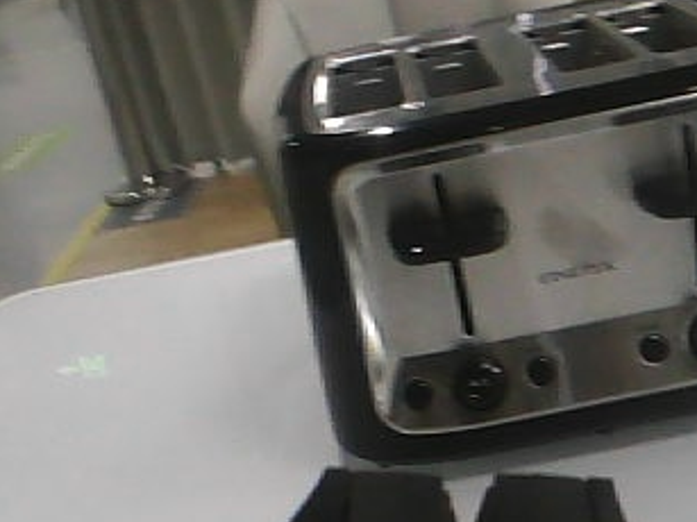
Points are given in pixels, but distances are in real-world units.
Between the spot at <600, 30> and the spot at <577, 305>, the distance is 18.0 centimetres.
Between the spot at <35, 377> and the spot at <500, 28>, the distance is 39.0 centimetres.
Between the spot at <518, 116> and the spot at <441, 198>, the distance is 5.0 centimetres.
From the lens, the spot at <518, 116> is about 49.3 centimetres away.
